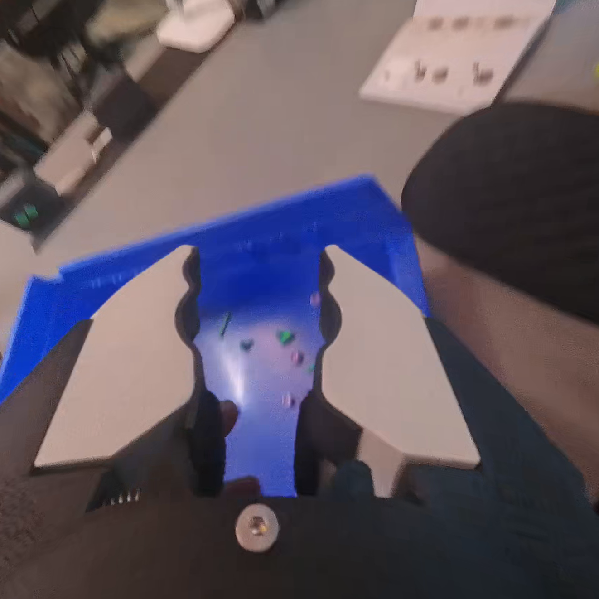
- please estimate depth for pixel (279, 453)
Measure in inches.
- The camera is 10.3 in from pixel (279, 453).
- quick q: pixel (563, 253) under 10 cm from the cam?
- No.
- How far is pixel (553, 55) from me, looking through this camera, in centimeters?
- Roughly 29.6 cm.
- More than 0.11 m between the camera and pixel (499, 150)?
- Yes.
